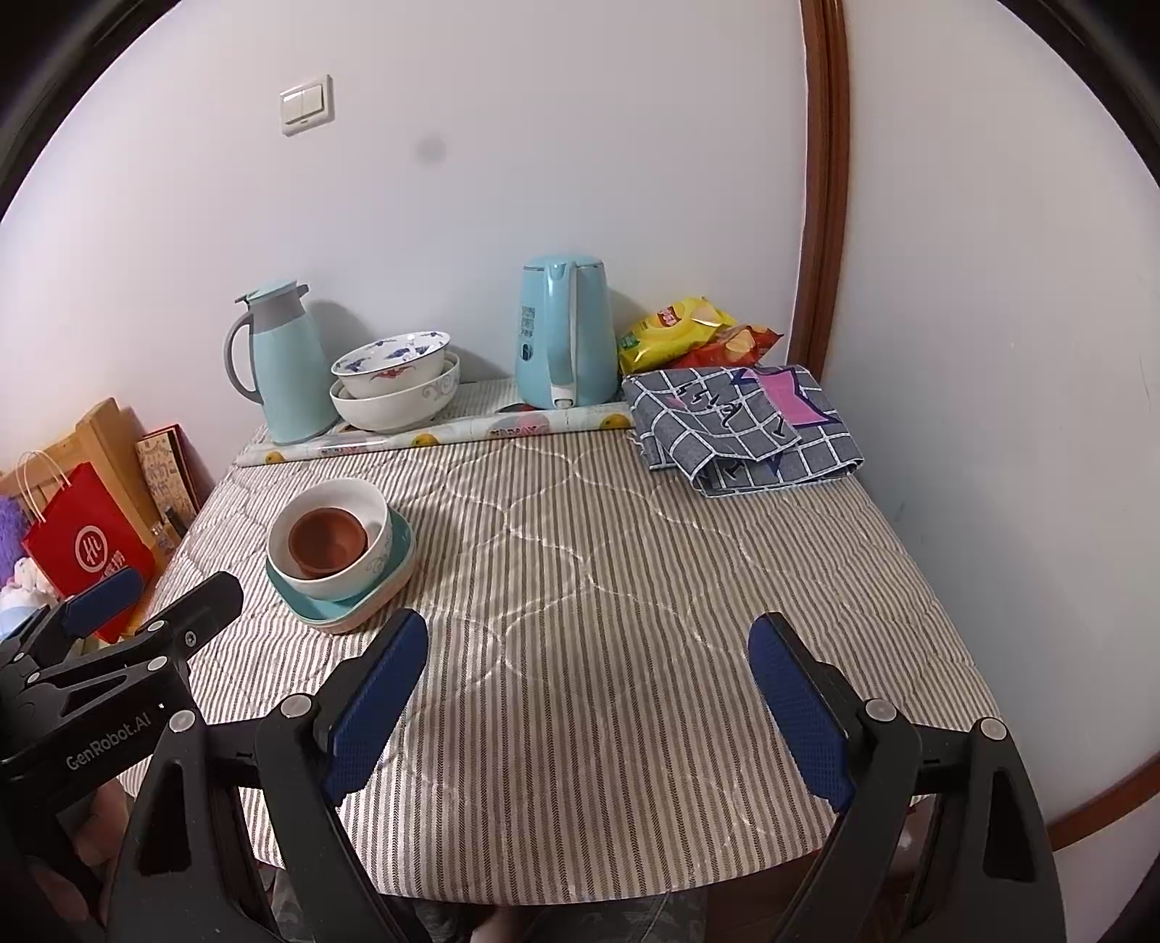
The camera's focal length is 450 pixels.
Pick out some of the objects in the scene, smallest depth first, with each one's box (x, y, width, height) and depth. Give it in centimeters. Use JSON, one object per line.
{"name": "brown bowl", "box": [287, 507, 81, 72], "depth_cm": 34.5}
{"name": "white bowl", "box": [267, 478, 125, 122], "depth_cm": 37.6}
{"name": "blue electric kettle", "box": [515, 255, 103, 154], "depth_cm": 50.1}
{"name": "folded checkered cloth", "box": [623, 366, 240, 130], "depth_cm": 50.5}
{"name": "light blue thermos jug", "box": [224, 280, 115, 165], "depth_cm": 52.2}
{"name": "white bowl", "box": [330, 352, 130, 80], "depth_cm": 53.0}
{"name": "red snack bag", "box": [665, 325, 118, 43], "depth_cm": 55.7}
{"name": "yellow chip bag", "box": [618, 297, 119, 77], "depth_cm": 61.0}
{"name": "white bowl", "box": [331, 332, 119, 66], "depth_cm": 64.3}

